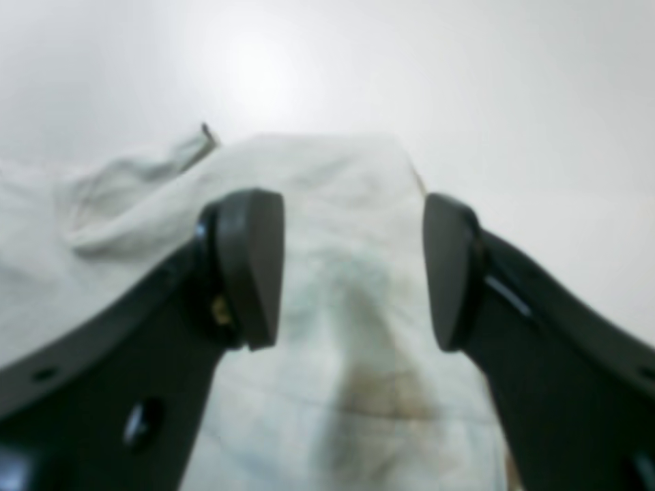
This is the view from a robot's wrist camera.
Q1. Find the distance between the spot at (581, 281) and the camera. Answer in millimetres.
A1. Around 142 millimeters.

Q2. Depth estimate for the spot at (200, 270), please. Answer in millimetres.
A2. I'd say 85 millimeters.

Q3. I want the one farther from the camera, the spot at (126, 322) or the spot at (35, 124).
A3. Farther: the spot at (35, 124)

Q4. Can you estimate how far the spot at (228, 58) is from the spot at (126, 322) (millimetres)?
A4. Estimated: 158 millimeters.

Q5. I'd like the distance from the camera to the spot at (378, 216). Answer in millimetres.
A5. Estimated at 161 millimeters.

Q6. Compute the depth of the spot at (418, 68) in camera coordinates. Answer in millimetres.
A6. The spot at (418, 68) sits about 166 millimeters away.

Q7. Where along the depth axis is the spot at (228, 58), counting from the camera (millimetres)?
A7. About 185 millimeters from the camera.

